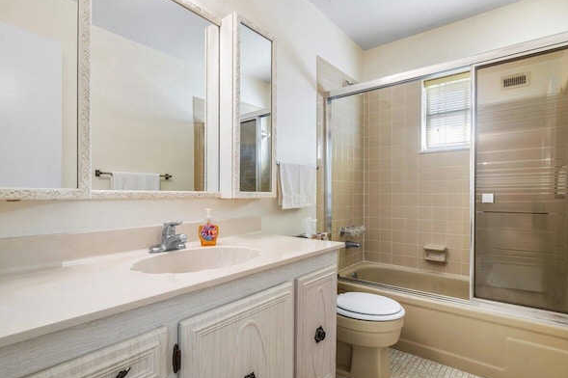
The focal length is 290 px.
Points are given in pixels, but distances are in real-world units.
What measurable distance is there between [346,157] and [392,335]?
5.37 feet

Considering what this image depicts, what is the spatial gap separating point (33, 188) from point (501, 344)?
91.1 inches

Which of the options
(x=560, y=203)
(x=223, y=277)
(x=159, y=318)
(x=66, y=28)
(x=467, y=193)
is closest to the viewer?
(x=159, y=318)

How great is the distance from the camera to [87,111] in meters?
1.09

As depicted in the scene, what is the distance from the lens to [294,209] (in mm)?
2089

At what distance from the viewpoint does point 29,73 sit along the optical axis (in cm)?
98

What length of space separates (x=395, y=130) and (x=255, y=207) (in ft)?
5.98

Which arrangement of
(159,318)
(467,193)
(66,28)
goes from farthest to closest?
1. (467,193)
2. (66,28)
3. (159,318)

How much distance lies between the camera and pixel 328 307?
4.53ft

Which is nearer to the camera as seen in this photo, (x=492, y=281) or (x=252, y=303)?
(x=252, y=303)

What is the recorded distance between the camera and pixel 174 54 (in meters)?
1.42

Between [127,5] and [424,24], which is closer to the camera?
[127,5]

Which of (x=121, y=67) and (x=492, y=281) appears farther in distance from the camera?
(x=492, y=281)

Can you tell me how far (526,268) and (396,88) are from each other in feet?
6.17

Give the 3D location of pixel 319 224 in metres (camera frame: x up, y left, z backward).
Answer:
(-0.29, -0.30, -2.41)

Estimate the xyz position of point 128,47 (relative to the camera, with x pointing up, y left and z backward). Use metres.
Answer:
(0.59, 0.65, -1.26)

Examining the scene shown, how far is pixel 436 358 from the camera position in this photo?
5.99 ft

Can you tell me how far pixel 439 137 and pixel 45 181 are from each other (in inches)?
112

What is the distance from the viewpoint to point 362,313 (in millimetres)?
1630

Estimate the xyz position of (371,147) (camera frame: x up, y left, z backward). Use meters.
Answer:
(0.44, -0.92, -3.03)

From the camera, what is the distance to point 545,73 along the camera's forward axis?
171cm

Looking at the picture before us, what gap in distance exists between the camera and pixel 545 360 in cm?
148

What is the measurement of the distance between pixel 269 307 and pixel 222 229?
0.62 metres
